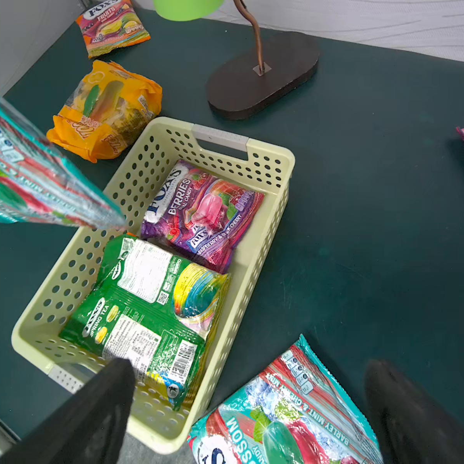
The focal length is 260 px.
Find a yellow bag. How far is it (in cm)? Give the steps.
Location: (113, 103)
Edges: (77, 154), (136, 74)
Size in pixels = √((136 - 77)² + (154 - 74)²) = 99 px
Physical size ≈ 17.1 cm
Depth = focal length · physical size / size in pixels = 260 · 17.1 / 99 = 44.9 cm
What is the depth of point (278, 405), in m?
0.265
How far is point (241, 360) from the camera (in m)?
0.304
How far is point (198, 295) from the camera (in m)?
0.288
